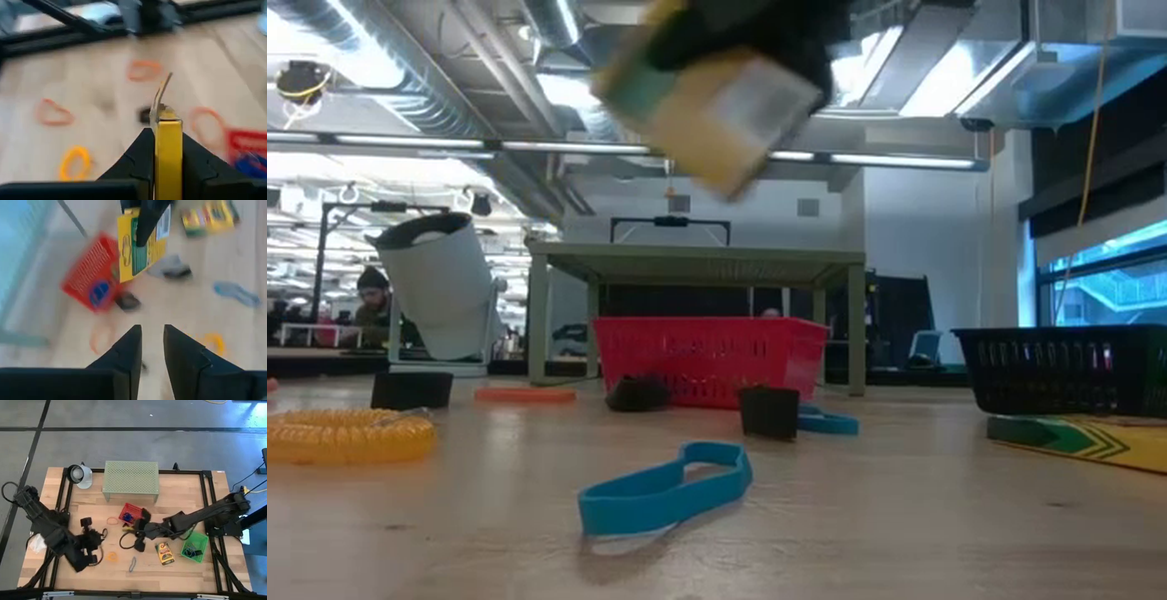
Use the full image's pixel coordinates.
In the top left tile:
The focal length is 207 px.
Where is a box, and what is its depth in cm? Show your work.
Location: (168, 161)
Edge pixels: (155, 146), (182, 145)
Size in the image = √((182 − 155)² + (146 − 145)²) = 27 px
Actual size ≈ 1.0 cm
Distance = focal length × actual size ÷ size in the image = 207 × 1.0 ÷ 27 = 7.7 cm
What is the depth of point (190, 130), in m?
0.322
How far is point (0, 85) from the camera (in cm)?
41.9
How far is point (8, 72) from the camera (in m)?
0.443
